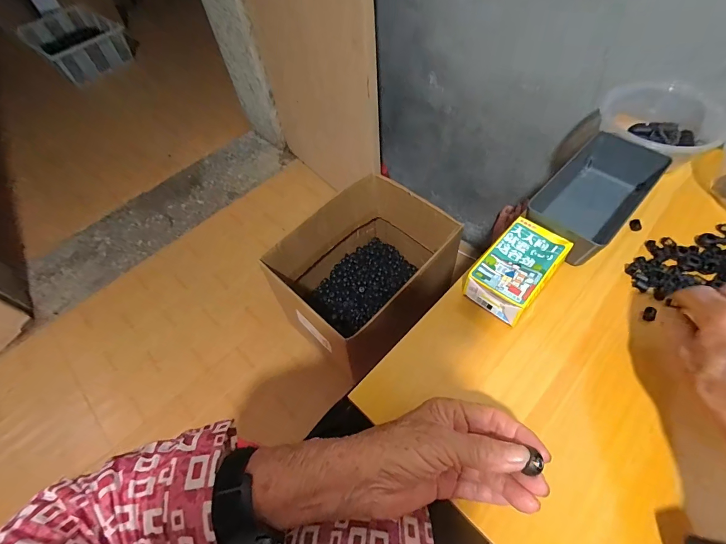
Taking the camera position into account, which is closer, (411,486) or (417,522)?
(411,486)

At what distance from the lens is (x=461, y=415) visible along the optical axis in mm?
279

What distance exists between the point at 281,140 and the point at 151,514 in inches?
52.80

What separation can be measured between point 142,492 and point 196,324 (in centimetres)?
79.1

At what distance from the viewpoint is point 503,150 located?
77.7cm

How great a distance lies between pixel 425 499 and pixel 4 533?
27.8 cm

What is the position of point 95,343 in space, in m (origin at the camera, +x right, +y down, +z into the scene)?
(-0.691, 0.185, 0.927)

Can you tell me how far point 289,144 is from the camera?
1.382 m

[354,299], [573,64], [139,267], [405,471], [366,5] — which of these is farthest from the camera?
[139,267]

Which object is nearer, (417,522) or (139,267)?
(417,522)

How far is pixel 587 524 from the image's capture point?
28.4cm

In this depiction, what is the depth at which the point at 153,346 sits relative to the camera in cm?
93.7

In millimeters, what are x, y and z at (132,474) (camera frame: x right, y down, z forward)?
(-166, 146, 259)

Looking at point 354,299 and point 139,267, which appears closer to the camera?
point 354,299

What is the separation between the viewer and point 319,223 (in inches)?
32.54

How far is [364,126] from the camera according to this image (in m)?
0.858

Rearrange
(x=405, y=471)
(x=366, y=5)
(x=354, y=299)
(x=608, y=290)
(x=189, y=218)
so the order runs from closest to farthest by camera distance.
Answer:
(x=405, y=471) → (x=608, y=290) → (x=366, y=5) → (x=354, y=299) → (x=189, y=218)

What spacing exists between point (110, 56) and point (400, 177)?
2.181 metres

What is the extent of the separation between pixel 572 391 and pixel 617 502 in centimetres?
8.9

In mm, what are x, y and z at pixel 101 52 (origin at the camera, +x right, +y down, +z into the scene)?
(-1551, -1300, 2125)

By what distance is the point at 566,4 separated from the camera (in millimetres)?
545

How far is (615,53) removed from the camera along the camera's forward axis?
20.77 inches

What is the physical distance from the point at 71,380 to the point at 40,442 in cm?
15.7
